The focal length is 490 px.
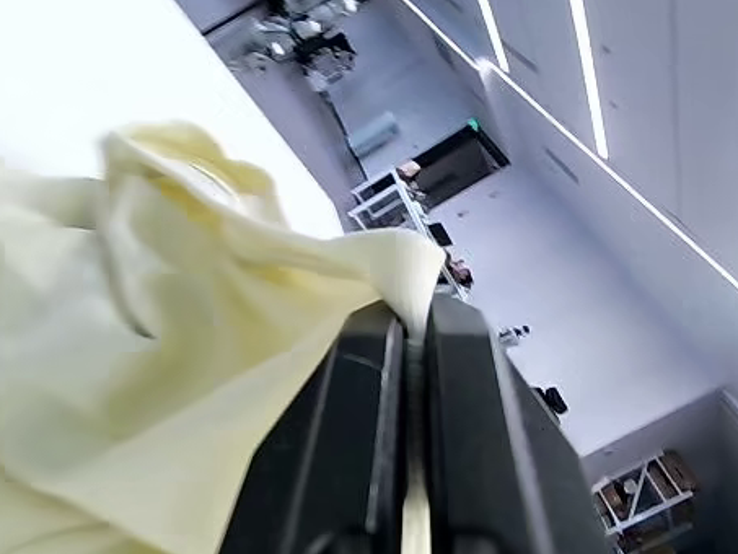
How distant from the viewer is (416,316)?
0.08 metres

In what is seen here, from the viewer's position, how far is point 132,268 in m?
0.19

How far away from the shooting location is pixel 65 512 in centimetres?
15.0

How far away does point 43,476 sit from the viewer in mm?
150

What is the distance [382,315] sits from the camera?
84 millimetres

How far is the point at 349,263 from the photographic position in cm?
10.2

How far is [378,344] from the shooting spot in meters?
0.07

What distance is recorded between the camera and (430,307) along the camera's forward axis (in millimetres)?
83

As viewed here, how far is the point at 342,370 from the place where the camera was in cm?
7.0
